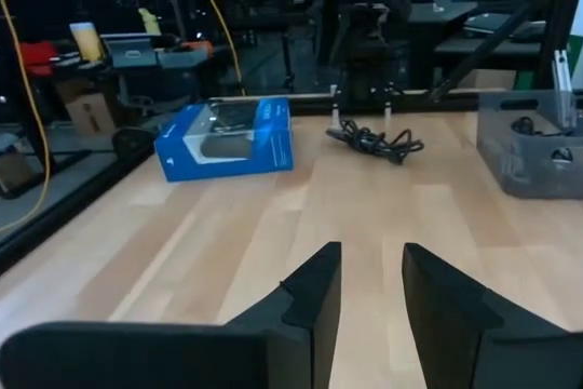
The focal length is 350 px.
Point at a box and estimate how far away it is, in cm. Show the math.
Pixel: (224, 139)
Edge pixels: (155, 145), (290, 131)
Span in the image = √((290 - 155)² + (145 - 131)²) = 136 px
Physical span ≈ 18.8 cm
Depth = focal length × physical span / span in the image = 350 × 18.8 / 136 = 48.4 cm
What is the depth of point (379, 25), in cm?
49.7
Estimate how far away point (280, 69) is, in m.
3.519
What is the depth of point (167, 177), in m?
0.508
